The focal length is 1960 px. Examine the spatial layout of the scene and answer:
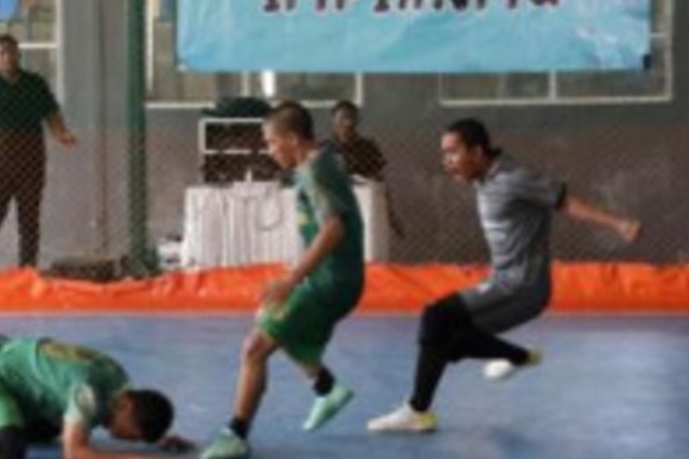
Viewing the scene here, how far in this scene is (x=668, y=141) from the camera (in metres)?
17.4

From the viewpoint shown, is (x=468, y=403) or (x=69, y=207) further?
(x=69, y=207)

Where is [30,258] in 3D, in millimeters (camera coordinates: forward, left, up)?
(16289, 2544, -232)

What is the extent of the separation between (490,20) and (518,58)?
0.35 m

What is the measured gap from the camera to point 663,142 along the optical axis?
17435mm

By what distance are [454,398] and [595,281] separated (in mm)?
3910

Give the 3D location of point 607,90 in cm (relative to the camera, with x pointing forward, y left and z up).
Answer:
(1764, -238, 126)

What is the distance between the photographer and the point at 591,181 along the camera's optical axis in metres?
17.6

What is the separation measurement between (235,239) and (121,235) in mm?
2796

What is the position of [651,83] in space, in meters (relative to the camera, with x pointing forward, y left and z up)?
(17.60, -2.78, 1.33)

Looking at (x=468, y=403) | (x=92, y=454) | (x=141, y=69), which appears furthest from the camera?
(x=141, y=69)

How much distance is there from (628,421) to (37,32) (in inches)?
412

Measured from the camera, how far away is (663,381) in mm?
10792

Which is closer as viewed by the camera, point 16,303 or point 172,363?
point 172,363

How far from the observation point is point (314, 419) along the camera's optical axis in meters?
9.39

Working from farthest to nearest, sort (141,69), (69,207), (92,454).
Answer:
(69,207)
(141,69)
(92,454)

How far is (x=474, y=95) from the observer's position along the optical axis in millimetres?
17956

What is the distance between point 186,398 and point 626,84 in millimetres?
8103

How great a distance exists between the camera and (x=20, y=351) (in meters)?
8.76

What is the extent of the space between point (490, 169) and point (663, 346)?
3.33 meters

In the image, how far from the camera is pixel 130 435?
847 cm

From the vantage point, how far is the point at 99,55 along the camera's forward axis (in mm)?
18410
